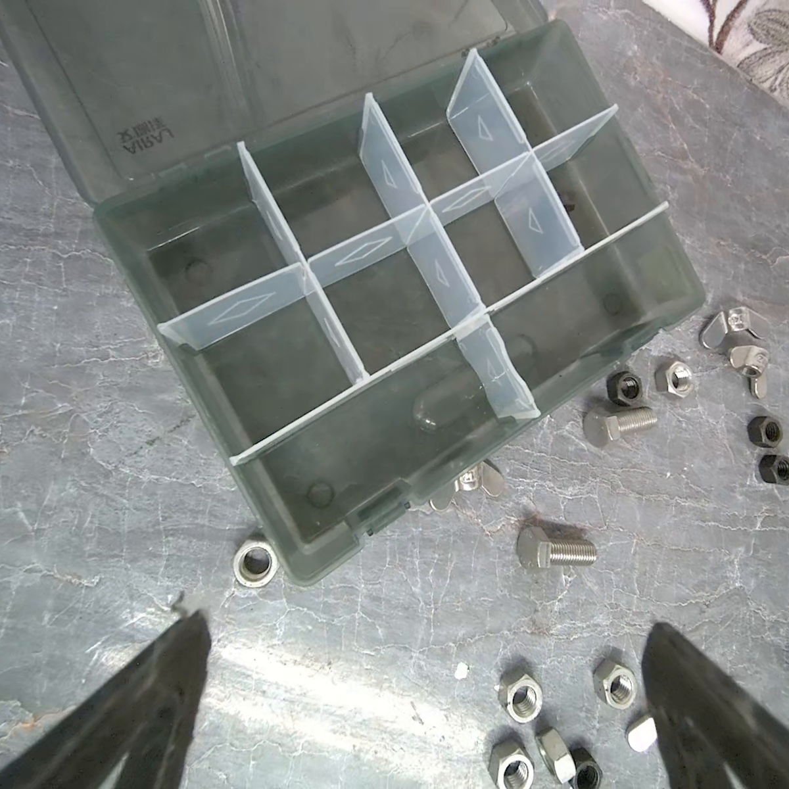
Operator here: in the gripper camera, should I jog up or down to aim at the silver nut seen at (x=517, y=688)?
down
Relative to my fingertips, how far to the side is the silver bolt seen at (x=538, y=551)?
7.2 cm right
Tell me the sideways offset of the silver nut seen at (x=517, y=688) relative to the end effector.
6.1 cm right
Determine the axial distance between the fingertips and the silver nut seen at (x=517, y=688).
10.8 cm
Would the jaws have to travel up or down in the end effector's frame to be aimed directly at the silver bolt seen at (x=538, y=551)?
down
